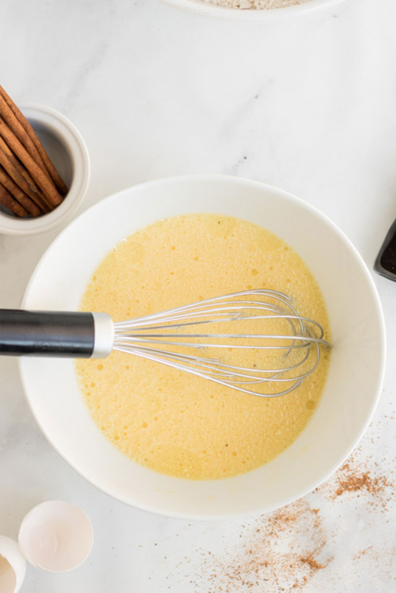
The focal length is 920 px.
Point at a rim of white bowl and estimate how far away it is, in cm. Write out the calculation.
Position in the image: (380, 375)
Edges: (190, 518), (270, 185)
Apparent size = √((270 - 190)² + (518 - 185)²) = 342 px
Real size ≈ 19.1 cm
Distance = focal length · real size / apparent size = 920 · 19.1 / 342 = 51.4 cm
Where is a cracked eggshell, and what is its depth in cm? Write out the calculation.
Position in the image: (56, 536)
Edges: (19, 534), (92, 538)
Apparent size = √((92 - 19)² + (538 - 534)²) = 73 px
Real size ≈ 4.4 cm
Distance = focal length · real size / apparent size = 920 · 4.4 / 73 = 55.5 cm
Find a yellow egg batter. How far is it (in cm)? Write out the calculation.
Position in the image: (177, 397)
Edges: (190, 477), (200, 214)
Apparent size = √((200 - 190)² + (477 - 214)²) = 263 px
Real size ≈ 15.8 cm
Distance = focal length · real size / apparent size = 920 · 15.8 / 263 = 55.3 cm
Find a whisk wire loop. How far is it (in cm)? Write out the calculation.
Position in the image: (215, 342)
Edges: (115, 333), (329, 346)
Apparent size = √((329 - 115)² + (346 - 333)²) = 214 px
Real size ≈ 12.7 cm
Distance = focal length · real size / apparent size = 920 · 12.7 / 214 = 54.6 cm
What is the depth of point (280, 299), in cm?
54.6
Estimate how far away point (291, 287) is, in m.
0.553
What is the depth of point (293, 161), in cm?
56.6
